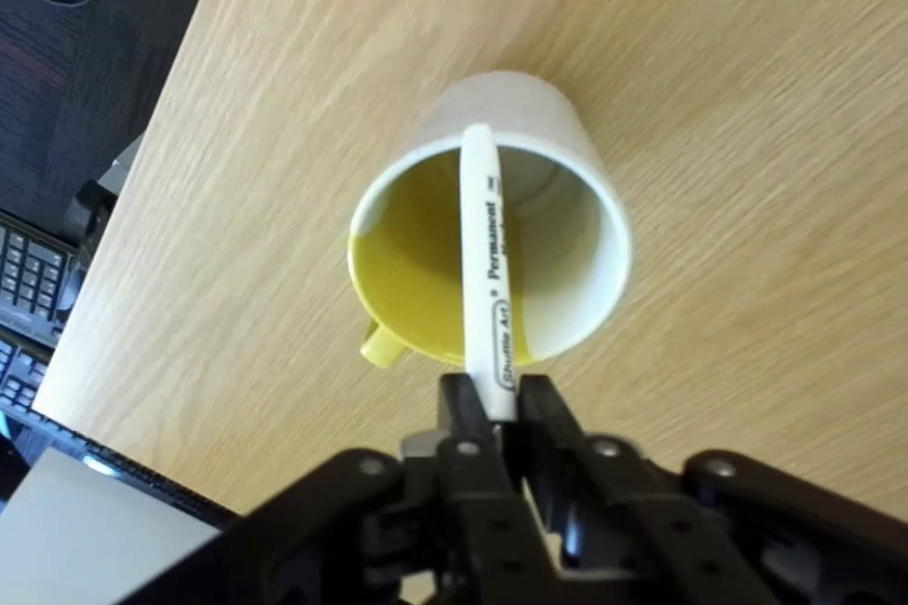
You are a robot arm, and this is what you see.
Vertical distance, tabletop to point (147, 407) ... 0 mm
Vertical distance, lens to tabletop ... 304 mm
